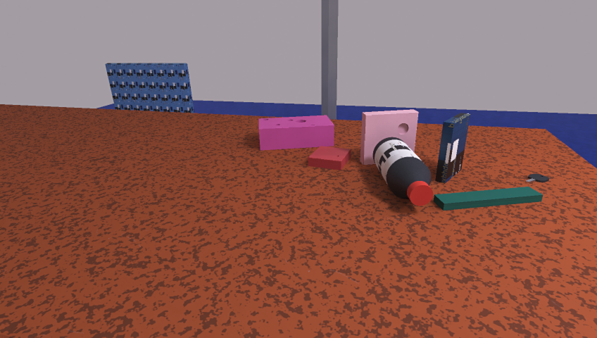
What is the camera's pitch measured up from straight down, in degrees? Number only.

68

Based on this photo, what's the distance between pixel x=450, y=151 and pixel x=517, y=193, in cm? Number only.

11

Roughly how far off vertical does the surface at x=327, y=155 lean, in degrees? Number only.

89

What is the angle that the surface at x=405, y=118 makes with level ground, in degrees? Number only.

90

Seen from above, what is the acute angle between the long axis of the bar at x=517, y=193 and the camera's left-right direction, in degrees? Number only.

8

